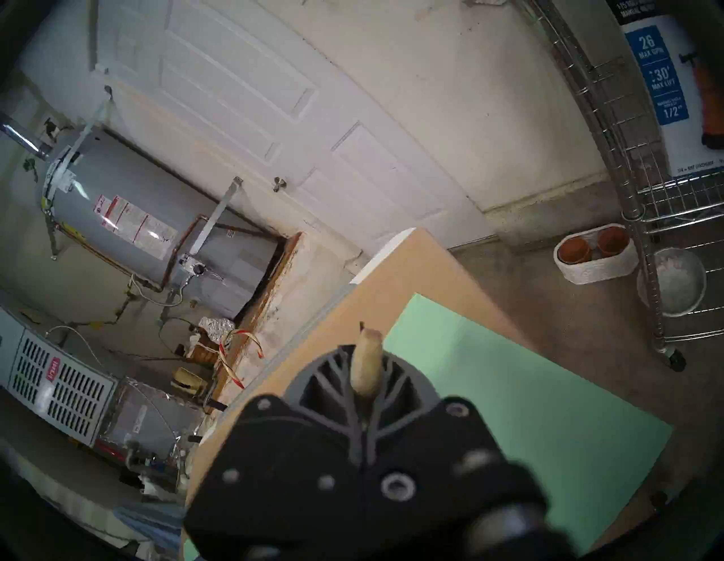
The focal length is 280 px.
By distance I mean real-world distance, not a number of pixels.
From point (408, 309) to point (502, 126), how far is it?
29.64 inches

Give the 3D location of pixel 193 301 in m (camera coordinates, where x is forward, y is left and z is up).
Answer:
(1.570, 0.990, -0.172)

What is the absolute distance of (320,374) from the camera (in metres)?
0.096

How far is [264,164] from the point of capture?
1.341 metres

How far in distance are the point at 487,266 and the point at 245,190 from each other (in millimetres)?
1354

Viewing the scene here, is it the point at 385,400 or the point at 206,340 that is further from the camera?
the point at 206,340

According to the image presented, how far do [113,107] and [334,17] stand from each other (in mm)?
1428

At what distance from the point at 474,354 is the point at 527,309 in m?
0.920

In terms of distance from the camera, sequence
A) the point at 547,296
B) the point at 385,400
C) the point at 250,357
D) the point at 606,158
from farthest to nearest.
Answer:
the point at 250,357, the point at 547,296, the point at 606,158, the point at 385,400

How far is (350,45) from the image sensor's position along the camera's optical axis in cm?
69.4

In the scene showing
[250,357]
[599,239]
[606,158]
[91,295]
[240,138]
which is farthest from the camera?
[91,295]

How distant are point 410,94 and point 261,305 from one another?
1.239 metres

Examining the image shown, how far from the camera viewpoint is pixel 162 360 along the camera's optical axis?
1.736 metres

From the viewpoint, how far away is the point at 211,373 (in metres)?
1.549

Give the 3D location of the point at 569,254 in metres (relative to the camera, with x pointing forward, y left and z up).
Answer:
(0.850, -0.706, 0.062)

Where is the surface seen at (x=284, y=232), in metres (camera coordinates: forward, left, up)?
(1.840, 0.501, 0.273)

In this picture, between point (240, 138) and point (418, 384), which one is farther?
point (240, 138)

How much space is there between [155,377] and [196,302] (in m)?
0.525

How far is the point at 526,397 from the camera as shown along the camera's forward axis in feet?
0.473

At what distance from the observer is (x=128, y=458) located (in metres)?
1.072

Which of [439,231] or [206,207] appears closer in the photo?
[439,231]

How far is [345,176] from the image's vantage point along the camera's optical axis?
122.7 centimetres

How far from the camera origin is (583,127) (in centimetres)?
62.4
